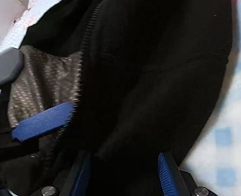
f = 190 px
(1) Looking at this photo, what's the depth of pixel (x=1, y=17)? Answer in cm.
Solution: 202.7 cm.
(2) what's the real distance pixel (x=204, y=106) to pixel (x=197, y=130)
Answer in cm.
Solution: 1.8 cm.
(3) Camera-to-pixel (x=204, y=106) range? Answer in cm.
Solution: 13.5 cm.
(4) What is the Euclidean distance between pixel (x=178, y=110) and pixel (x=218, y=70)? Answer in cm.
Solution: 4.6 cm.
(5) Distance of pixel (x=178, y=110) from the lens? Answer in cm.
Solution: 13.6 cm.
(6) how far between pixel (x=1, y=17) and pixel (x=135, y=142)
Answer in cm.
Solution: 270.5 cm.
(7) What is the depth value of pixel (x=188, y=92)? Answer in cm.
Solution: 13.6 cm.
